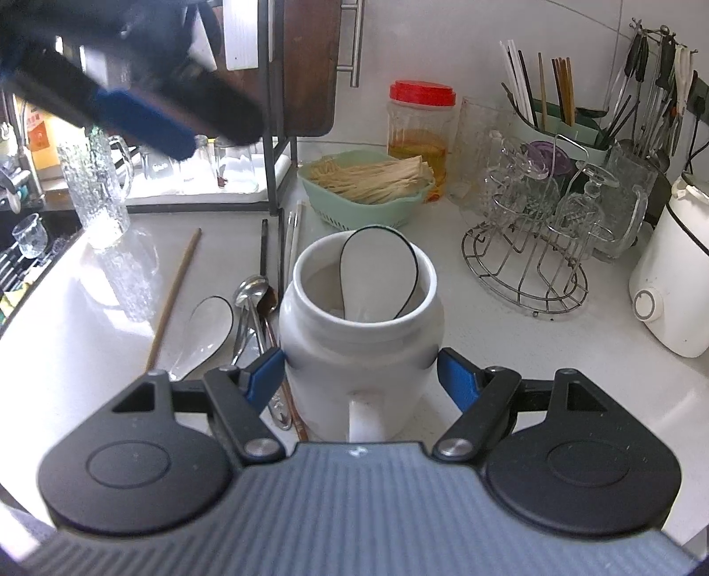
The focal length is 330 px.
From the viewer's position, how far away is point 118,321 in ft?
0.88

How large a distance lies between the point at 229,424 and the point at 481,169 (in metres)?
0.47

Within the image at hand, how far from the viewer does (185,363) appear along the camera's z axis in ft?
0.81

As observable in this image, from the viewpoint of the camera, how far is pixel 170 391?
0.07 m

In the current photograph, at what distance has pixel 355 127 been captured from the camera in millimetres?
507

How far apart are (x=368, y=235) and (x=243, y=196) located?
0.33 metres

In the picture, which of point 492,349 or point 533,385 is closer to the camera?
point 533,385

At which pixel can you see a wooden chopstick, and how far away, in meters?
(175, 293), 0.307 meters

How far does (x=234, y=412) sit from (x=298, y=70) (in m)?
0.45

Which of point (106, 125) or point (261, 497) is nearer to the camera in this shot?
point (261, 497)

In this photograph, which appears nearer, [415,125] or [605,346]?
[605,346]

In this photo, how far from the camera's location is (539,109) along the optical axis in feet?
1.33

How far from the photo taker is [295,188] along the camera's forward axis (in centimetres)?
48.5

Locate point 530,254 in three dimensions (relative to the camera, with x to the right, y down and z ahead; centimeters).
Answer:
(22.0, -2.3, 38.2)

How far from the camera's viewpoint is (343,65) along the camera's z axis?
395mm

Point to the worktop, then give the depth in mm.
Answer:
(510, 355), 272 mm

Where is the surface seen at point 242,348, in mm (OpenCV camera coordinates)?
(-100, 66, 263)

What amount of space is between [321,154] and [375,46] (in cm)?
21.1

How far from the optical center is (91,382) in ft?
0.70
